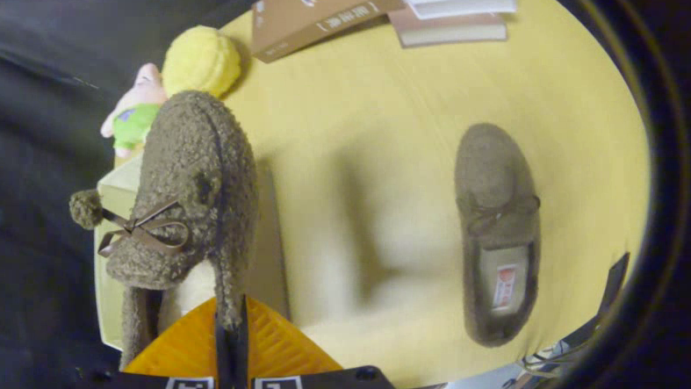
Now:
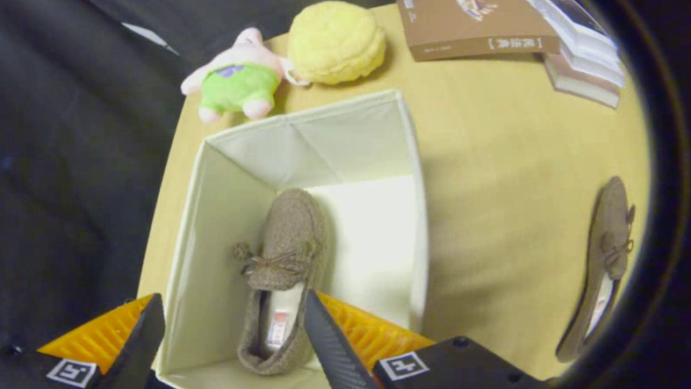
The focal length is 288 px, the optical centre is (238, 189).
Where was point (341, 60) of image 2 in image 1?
[196, 87]
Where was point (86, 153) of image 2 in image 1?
[52, 197]
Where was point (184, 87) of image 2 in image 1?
[104, 131]
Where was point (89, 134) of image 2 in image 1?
[50, 181]
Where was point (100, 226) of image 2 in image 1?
[79, 253]
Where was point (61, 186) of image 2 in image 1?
[39, 228]
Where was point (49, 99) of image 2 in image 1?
[11, 161]
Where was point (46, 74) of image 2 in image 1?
[2, 140]
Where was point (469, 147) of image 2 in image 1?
[307, 134]
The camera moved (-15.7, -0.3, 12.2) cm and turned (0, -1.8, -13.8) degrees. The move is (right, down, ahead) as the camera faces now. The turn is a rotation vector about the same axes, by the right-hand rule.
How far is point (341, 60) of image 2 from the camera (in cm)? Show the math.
Same point in image 1: (196, 87)
Lens distortion: too large to triangulate
Depth by eye ≈ 35.6 cm
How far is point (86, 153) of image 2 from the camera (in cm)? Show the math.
Same point in image 1: (52, 197)
Lens distortion: too large to triangulate
Depth by eye ≈ 66.6 cm
